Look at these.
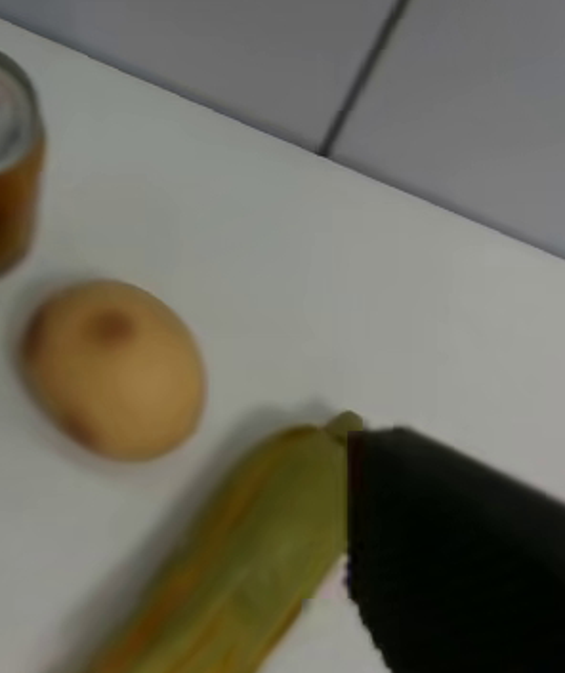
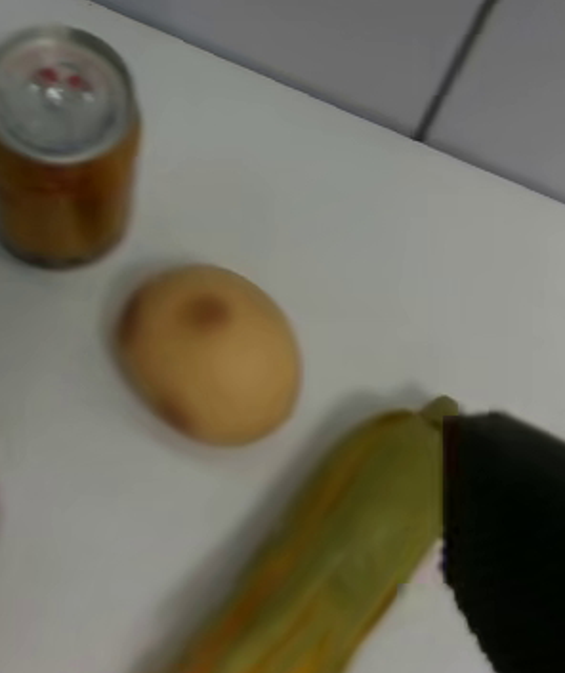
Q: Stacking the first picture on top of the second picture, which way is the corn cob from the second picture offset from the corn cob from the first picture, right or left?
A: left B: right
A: B
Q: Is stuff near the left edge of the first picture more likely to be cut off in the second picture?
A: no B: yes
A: A
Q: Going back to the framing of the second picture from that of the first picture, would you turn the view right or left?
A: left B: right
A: A
